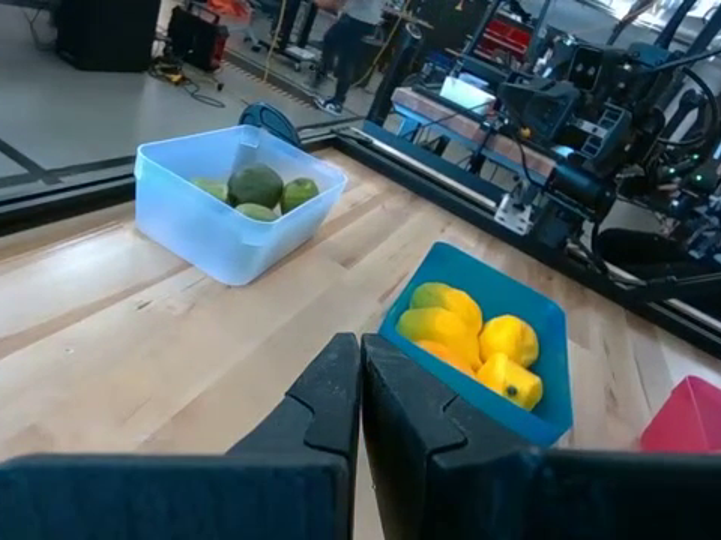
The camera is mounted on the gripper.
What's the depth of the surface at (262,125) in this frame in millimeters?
679 mm

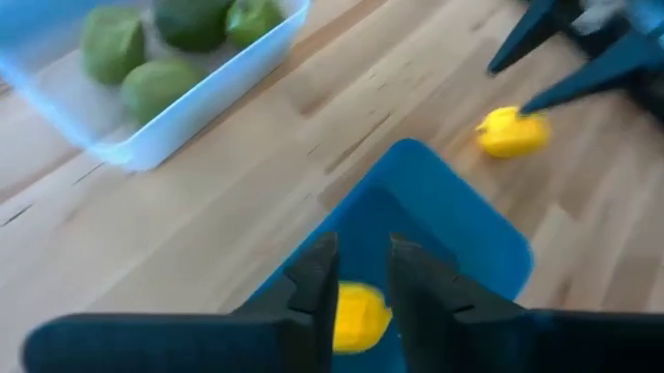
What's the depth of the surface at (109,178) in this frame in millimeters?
236 mm

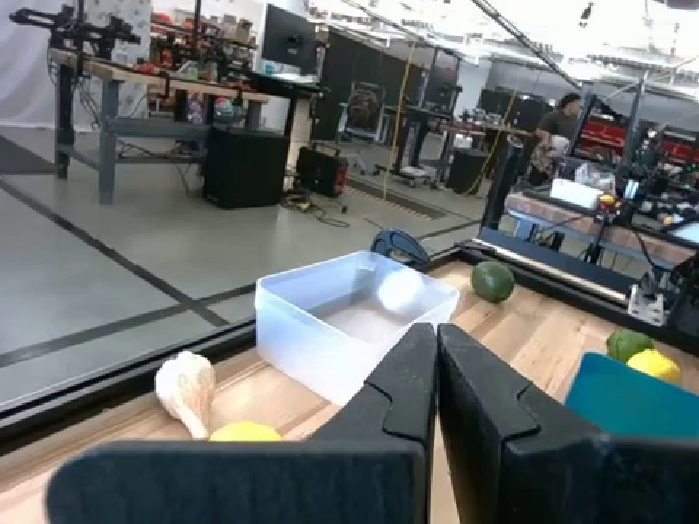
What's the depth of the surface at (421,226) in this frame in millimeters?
4414 mm

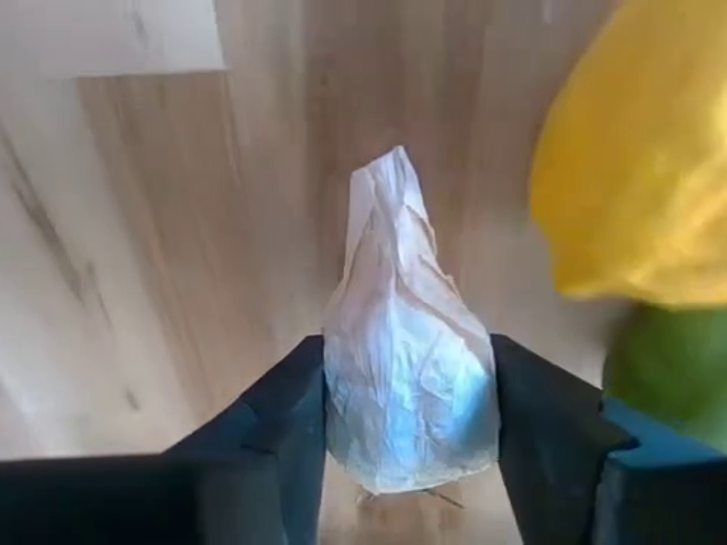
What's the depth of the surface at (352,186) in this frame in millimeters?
105 mm

